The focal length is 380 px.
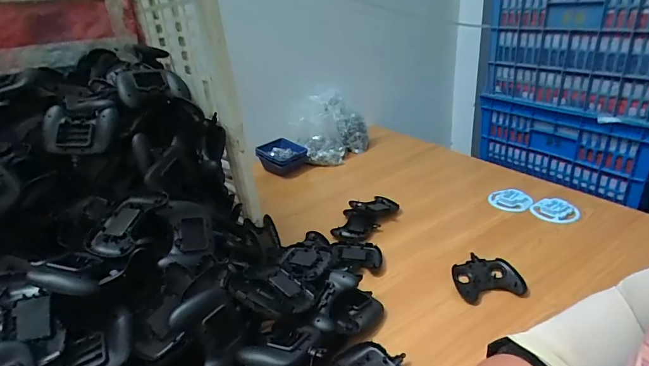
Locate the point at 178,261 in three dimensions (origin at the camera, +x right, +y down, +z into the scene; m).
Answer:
(-0.228, 0.121, 0.588)

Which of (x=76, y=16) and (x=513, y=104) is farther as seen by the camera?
(x=513, y=104)

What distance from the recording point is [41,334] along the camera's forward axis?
1.573ft

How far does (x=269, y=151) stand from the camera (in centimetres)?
122.2

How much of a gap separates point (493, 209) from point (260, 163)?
692mm

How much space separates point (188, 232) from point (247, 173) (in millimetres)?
220

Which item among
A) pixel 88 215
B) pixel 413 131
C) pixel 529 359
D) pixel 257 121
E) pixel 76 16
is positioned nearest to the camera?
pixel 529 359

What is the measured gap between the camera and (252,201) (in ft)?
2.74

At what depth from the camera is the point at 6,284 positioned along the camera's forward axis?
48.9cm

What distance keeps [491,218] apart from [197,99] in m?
0.74

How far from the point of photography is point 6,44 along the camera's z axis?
80.7 cm

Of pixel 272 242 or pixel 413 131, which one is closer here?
pixel 272 242

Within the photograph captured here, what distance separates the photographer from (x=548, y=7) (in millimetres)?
814

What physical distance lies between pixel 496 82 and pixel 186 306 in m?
1.25

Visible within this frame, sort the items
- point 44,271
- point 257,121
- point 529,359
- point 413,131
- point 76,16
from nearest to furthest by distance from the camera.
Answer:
point 529,359 < point 44,271 < point 76,16 < point 257,121 < point 413,131

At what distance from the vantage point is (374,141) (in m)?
1.35

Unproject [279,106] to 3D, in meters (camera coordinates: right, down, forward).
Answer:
(-0.136, -0.235, 1.157)

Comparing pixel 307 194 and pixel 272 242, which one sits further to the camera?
pixel 307 194

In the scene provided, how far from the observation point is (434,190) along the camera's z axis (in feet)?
3.53

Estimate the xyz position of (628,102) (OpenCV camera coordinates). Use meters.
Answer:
(0.916, -0.243, 1.141)

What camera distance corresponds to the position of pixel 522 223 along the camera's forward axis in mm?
908

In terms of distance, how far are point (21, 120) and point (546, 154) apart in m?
1.48

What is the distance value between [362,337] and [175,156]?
46.0cm
